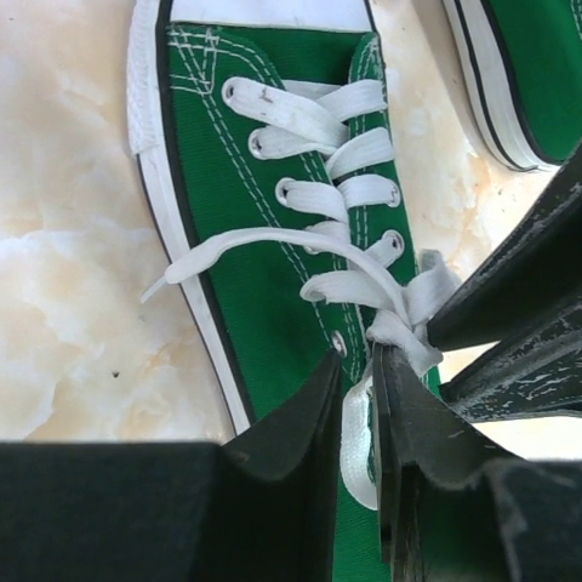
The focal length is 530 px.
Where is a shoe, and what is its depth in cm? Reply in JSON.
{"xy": [260, 133], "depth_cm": 16.3}
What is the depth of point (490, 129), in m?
0.26
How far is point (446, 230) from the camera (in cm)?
25.8
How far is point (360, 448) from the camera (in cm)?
16.6
